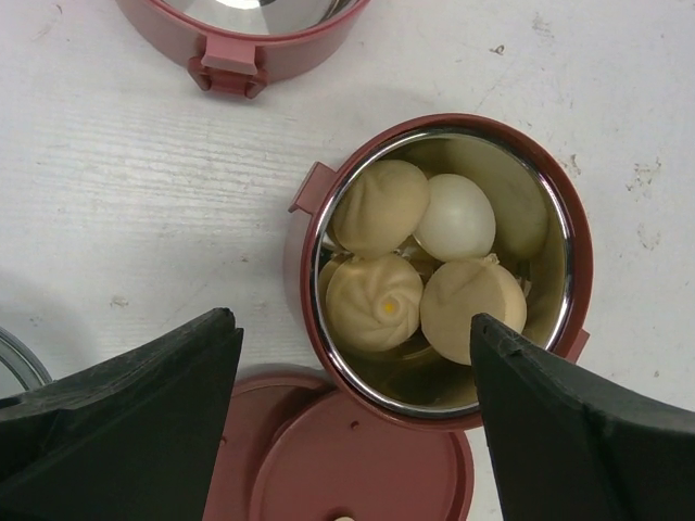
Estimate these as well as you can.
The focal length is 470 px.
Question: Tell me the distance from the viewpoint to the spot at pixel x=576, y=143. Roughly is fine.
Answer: About 13 inches from the camera.

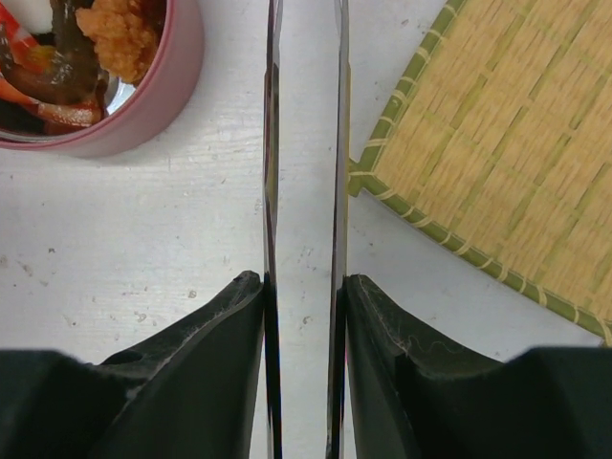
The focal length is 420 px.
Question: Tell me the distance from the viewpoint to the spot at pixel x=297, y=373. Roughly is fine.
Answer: About 11 inches from the camera.

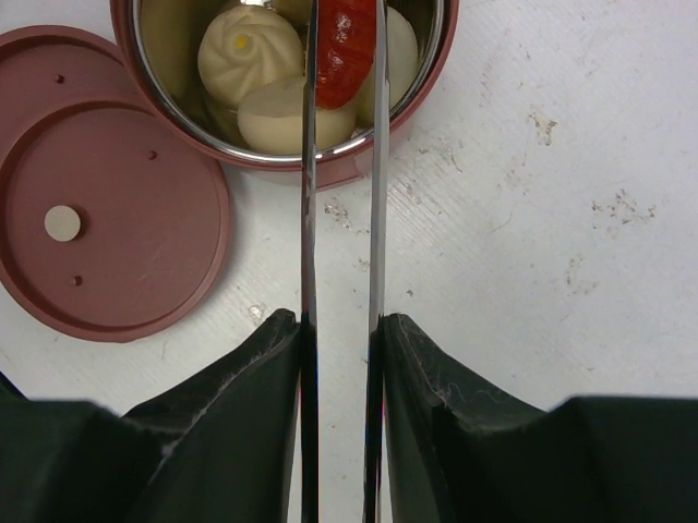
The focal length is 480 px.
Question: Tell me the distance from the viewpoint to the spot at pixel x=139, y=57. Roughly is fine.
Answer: About 8 inches from the camera.

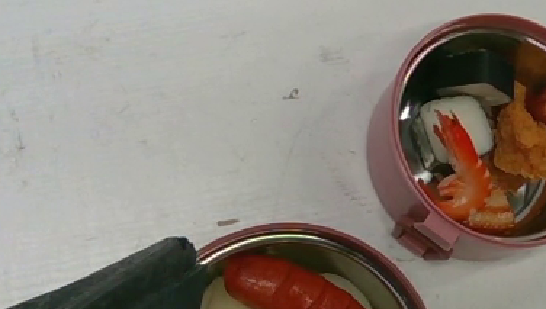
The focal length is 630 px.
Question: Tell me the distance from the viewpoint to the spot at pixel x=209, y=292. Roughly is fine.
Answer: About 13 inches from the camera.

